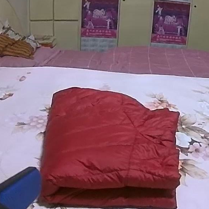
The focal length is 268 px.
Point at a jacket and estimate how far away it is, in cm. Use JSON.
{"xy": [110, 146], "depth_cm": 38.0}
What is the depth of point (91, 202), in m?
0.35
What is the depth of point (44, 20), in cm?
242.7
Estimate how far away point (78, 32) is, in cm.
249.9
